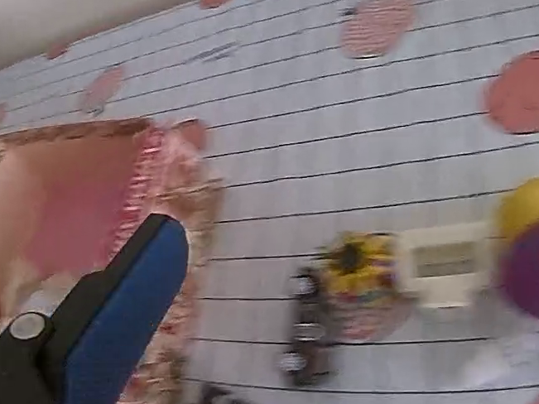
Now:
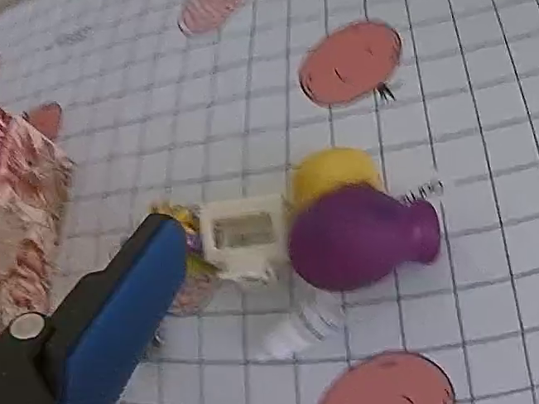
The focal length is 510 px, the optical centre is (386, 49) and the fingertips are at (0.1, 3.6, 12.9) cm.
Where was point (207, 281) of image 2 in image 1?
[388, 309]
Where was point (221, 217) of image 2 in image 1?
[421, 246]
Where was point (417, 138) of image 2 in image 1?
out of view
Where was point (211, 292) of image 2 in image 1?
[396, 321]
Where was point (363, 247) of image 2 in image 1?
out of view
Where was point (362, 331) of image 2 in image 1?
out of view
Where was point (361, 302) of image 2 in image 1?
out of view
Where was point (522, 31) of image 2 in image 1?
out of view
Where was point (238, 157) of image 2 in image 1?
[421, 184]
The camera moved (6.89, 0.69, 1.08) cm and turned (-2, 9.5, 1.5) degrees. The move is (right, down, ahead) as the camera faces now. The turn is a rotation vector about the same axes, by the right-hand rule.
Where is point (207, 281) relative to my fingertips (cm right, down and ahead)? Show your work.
Match in image 1: (388, 309)
Lens distortion: too large to triangulate
Depth ≈ 28.0 cm
Right of the camera ≈ -11.2 cm
Down from the camera ≈ 14.4 cm
From the fingertips = (right, down, depth) − fingertips = (-11.2, 14.4, 28.0) − (0.1, 3.6, 12.9) = (-11.3, 10.8, 15.1) cm
Between the fingers? no
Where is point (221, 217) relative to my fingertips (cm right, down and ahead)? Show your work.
Match in image 1: (421, 246)
Lens distortion: too large to triangulate
Depth ≈ 27.0 cm
Right of the camera ≈ -9.5 cm
Down from the camera ≈ 9.6 cm
From the fingertips = (right, down, depth) − fingertips = (-9.5, 9.6, 27.0) − (0.1, 3.6, 12.9) = (-9.6, 6.0, 14.1) cm
Between the fingers? no
